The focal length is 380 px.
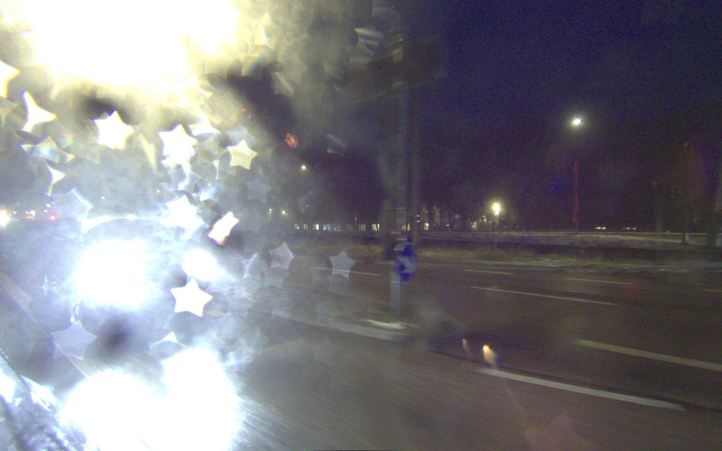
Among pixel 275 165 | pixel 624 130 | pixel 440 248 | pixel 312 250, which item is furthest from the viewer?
pixel 275 165

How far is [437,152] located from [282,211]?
121 ft

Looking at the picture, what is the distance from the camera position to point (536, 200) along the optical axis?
48.2 metres

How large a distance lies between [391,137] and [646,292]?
24.0ft

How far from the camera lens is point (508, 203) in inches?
1920

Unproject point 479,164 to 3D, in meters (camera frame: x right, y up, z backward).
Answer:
(16.87, 7.85, -50.97)

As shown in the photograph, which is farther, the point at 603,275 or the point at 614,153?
the point at 614,153

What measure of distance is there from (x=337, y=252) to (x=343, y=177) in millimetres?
48000

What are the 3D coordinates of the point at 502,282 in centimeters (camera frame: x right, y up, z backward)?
(389, -151, -990)

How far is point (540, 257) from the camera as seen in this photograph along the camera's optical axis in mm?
13787

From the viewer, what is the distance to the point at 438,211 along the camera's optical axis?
53081 millimetres

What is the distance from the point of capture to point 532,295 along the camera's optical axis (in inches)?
330

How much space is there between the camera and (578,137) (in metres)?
50.3

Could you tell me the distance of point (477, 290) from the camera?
893 centimetres

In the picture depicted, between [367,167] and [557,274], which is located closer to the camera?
[557,274]

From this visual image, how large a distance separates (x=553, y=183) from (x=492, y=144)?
392 inches

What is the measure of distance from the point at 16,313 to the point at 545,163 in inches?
2069

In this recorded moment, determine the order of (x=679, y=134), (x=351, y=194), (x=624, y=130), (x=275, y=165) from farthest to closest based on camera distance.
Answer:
(x=275, y=165) → (x=351, y=194) → (x=624, y=130) → (x=679, y=134)

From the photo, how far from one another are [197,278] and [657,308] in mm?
8400

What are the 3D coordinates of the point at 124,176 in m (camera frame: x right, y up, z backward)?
(-33.51, 6.68, -54.37)

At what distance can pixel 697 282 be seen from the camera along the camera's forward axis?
9.56m

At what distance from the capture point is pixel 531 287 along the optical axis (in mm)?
8805
